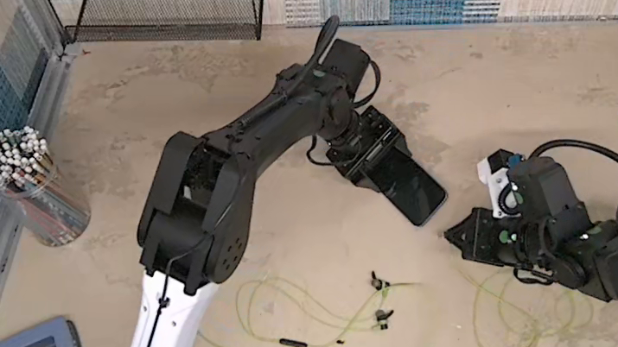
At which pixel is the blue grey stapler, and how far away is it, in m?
(49, 344), 0.848 m
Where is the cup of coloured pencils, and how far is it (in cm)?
(53, 211), 91.2 cm
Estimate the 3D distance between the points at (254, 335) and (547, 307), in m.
0.400
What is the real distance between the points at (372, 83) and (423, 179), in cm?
17.5
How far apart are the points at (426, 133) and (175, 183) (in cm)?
55.7
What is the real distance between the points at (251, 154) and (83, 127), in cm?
58.3
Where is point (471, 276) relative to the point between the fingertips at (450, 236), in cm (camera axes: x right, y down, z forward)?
3.1, 6.0, 1.0
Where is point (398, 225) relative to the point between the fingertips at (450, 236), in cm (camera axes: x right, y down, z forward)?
-6.7, 0.0, 7.3
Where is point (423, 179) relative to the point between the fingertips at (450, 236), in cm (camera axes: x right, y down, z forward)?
-3.0, -7.2, 6.3
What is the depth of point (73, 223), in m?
0.955
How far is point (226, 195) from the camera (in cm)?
61.0
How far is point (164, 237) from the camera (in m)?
0.623
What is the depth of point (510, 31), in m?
1.234
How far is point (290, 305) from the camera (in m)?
0.904
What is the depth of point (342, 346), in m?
0.868
